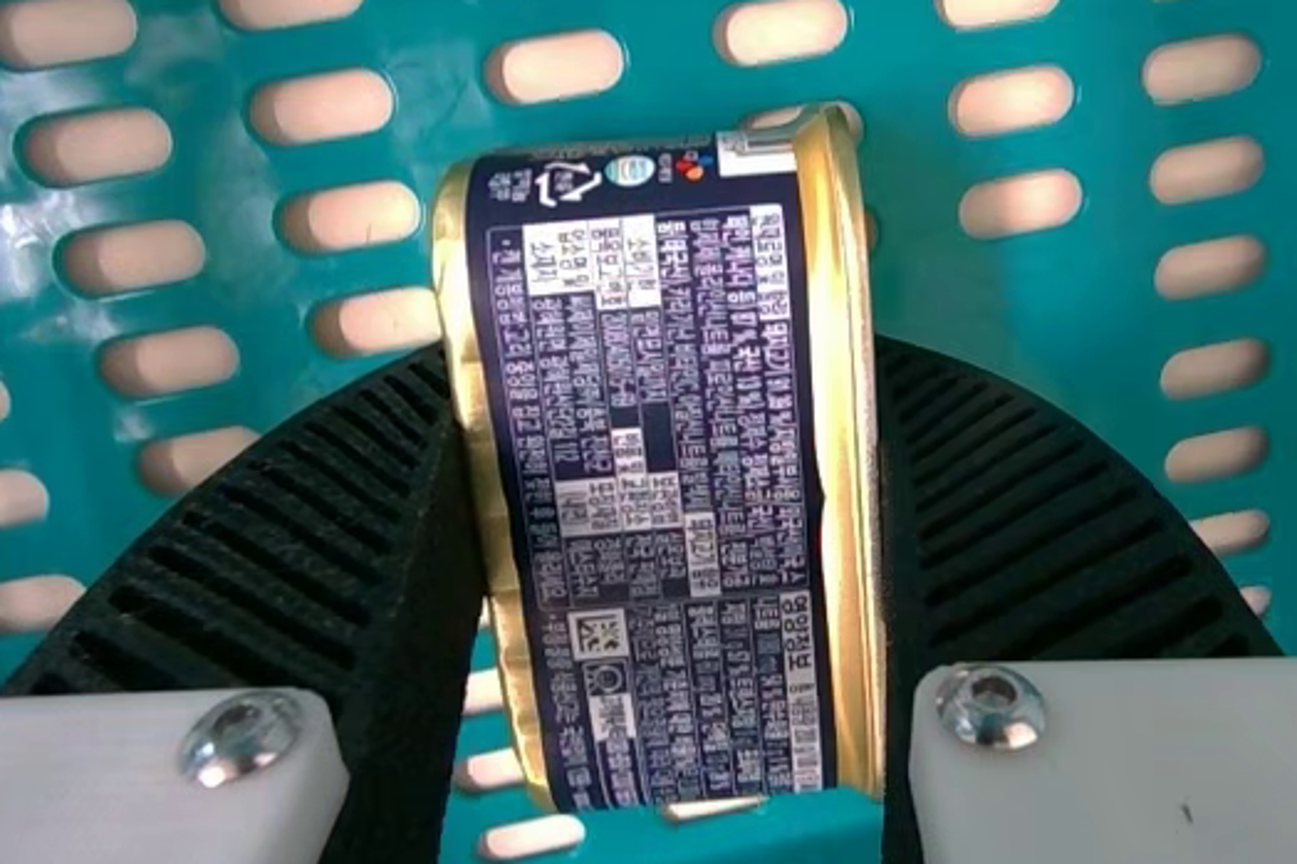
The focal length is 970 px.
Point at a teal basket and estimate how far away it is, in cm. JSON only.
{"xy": [1172, 18], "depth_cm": 16.1}
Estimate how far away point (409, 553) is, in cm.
9.2
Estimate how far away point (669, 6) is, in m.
0.151
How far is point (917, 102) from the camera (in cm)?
15.9
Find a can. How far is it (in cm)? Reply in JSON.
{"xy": [654, 313], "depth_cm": 11.0}
